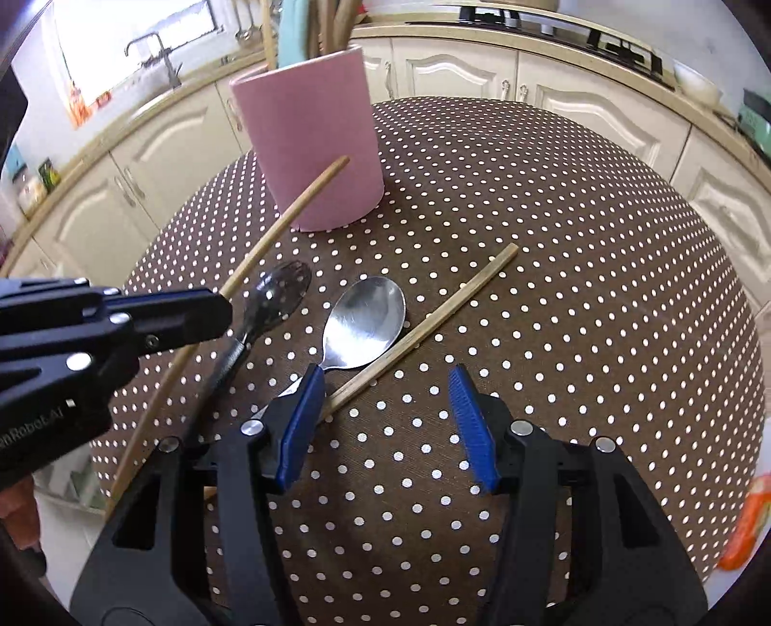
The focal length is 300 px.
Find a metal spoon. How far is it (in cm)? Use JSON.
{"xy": [365, 322], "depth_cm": 14.3}
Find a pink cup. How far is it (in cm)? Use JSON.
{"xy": [306, 113], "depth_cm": 12.2}
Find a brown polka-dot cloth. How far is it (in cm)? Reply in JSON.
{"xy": [617, 327], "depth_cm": 12.7}
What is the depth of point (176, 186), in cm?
78.8
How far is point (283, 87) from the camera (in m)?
0.107
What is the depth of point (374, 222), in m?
0.189
